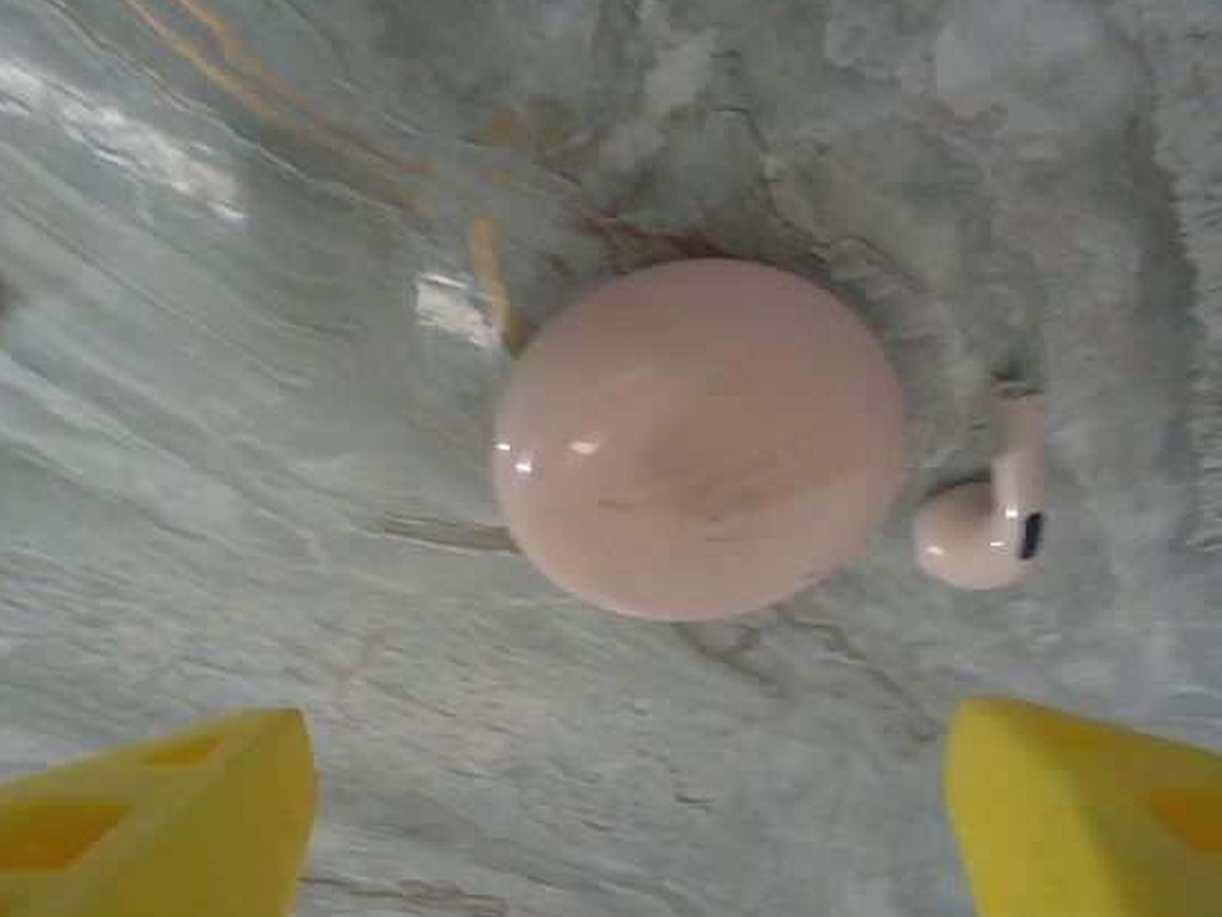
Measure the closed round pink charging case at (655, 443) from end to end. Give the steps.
True span ~ 4.8 cm
Endpoints: (490, 459), (904, 421)
Apparent span = sqrt((904 - 490)**2 + (459 - 421)**2) = 416 px
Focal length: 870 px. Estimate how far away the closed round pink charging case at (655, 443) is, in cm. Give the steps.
Distance from the camera = focal length * true span / apparent span = 870 * 4.8 / 416 = 10.0 cm
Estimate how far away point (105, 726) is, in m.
0.152
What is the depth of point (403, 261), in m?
0.100
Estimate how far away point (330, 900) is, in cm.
20.0
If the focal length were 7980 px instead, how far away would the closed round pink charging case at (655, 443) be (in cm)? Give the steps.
Distance from the camera = focal length * true span / apparent span = 7980 * 4.8 / 416 = 92.1 cm
